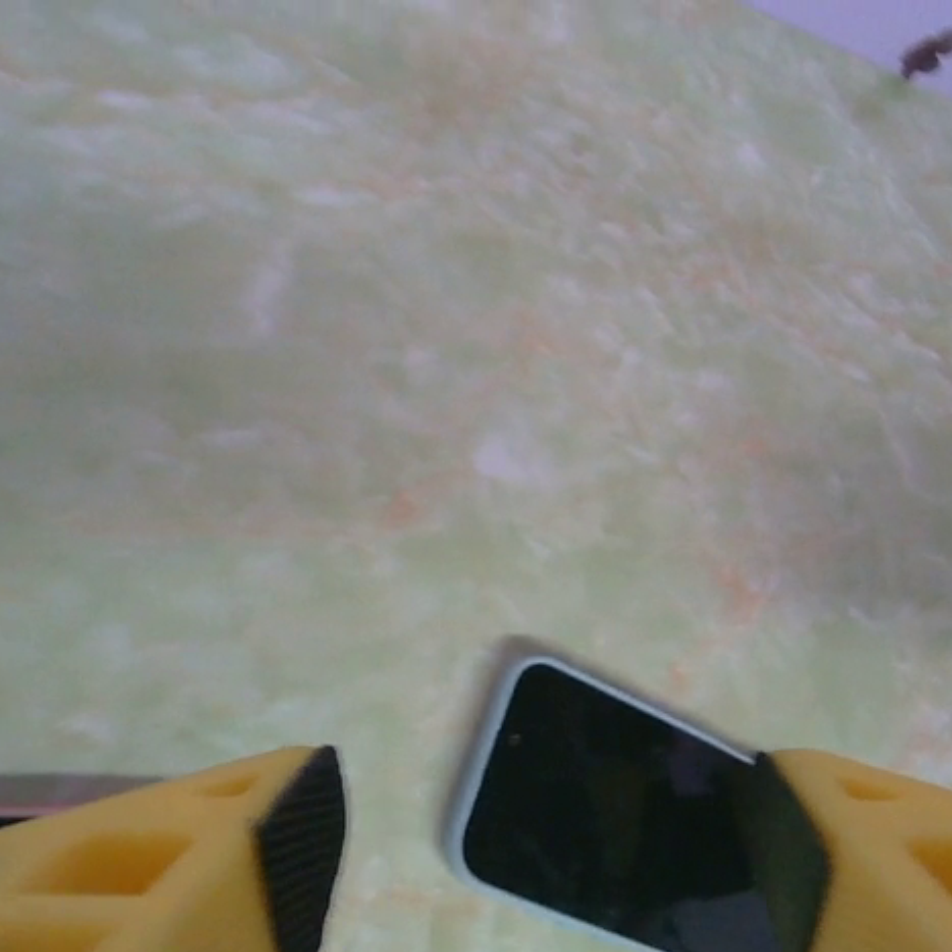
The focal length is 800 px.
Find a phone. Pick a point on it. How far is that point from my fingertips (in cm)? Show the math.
Where the fingertips would meet: pixel (547, 739), depth ≈ 9.5 cm
Phone: pixel (594, 806), depth ≈ 26.3 cm
Forward = object depth − fingertip depth = 26.3 − 9.5 = 16.8 cm
Right of the fingertips ≈ 1.7 cm
Down from the fingertips ≈ 7.5 cm
Total distance = √(forward² + right² + down²) = √(16.8² + 1.7² + 7.5²) = 18.5 cm
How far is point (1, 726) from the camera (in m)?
0.204
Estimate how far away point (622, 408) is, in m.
0.333
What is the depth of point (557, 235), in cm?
34.7
